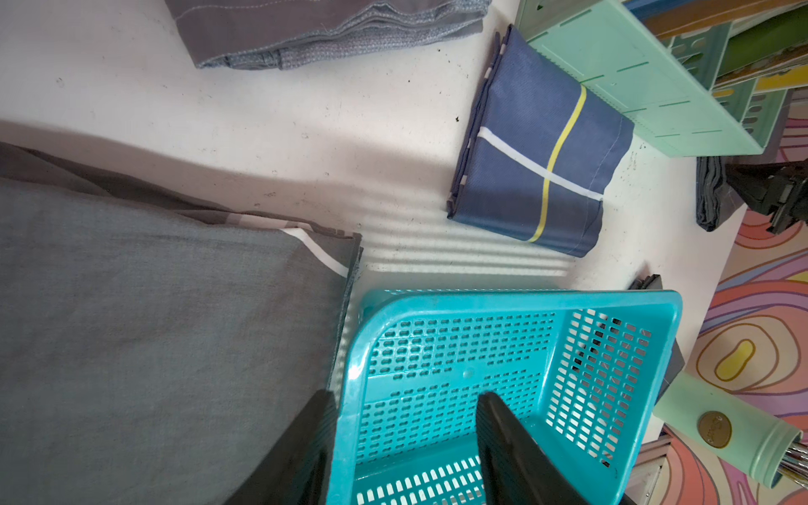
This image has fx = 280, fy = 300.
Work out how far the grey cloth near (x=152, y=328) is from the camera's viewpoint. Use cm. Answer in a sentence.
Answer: Along the camera's viewing axis, the grey cloth near (x=152, y=328) is 17.1cm out.
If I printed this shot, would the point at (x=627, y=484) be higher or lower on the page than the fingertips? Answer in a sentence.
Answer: The point at (x=627, y=484) is lower in the shot.
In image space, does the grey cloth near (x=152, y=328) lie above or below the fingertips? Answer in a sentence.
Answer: The grey cloth near (x=152, y=328) appears above the fingertips in the frame.
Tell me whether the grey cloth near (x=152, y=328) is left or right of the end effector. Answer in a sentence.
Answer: Aligning the TCP with the grey cloth near (x=152, y=328) requires a shift to the left.
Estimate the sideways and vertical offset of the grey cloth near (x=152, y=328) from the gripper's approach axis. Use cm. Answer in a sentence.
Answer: To line the gripper up with the grey cloth near (x=152, y=328) in its own frame, it should move 15.3cm left and 2.9cm down.
